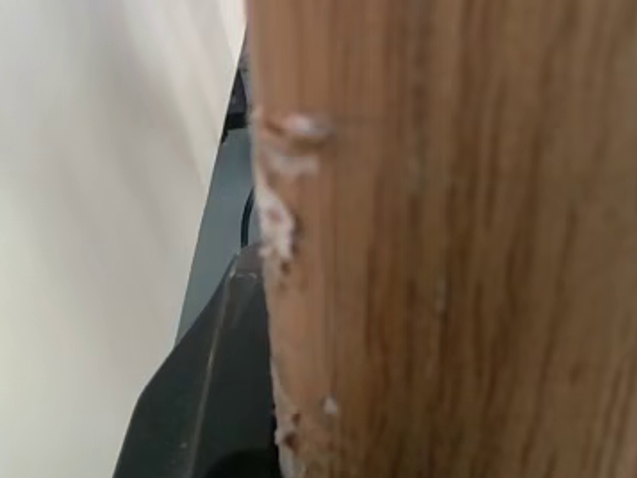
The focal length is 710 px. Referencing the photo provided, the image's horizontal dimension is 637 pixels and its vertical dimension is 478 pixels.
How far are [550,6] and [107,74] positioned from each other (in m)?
0.241

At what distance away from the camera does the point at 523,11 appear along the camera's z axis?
40 mm

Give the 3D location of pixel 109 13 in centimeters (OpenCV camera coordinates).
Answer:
(-7.9, -8.6, 26.5)

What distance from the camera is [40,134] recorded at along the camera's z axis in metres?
0.213

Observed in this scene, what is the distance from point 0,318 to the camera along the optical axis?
7.30 inches

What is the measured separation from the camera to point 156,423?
0.209 feet

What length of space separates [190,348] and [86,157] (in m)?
0.184

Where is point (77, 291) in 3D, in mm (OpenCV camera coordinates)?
(-75, 16, 222)

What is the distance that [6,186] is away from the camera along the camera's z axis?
0.195 metres

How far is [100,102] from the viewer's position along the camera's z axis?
0.824 ft

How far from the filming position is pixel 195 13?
36.1cm

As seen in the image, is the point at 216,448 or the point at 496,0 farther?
the point at 216,448

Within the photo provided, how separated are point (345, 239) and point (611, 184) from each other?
1.8 cm

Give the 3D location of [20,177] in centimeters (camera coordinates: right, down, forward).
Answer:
(-8.5, -1.8, 20.1)

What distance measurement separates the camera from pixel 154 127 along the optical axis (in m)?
0.294

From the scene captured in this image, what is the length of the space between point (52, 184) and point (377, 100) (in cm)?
19.2

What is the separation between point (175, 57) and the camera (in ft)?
1.065
